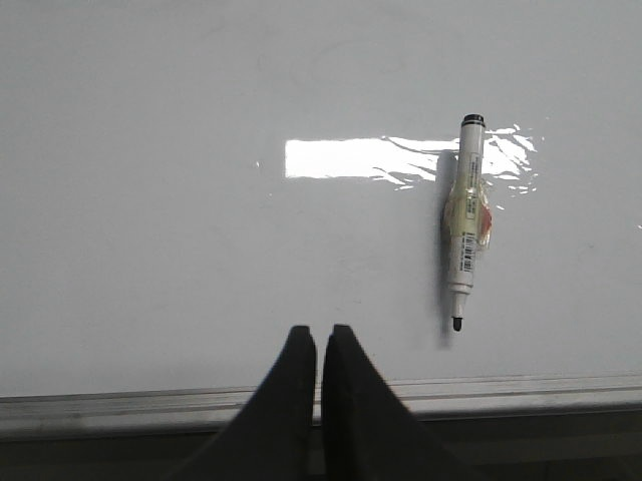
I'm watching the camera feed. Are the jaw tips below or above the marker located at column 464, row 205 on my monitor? The jaw tips appear below the marker located at column 464, row 205 in the shot.
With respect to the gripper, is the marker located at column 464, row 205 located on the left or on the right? Easy: right.
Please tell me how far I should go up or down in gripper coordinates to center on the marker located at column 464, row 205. You'd move 1.0 inches down.
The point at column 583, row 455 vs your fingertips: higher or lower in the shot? In the shot, the point at column 583, row 455 appears lower than the fingertips.
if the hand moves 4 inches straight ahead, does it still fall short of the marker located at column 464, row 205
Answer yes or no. yes
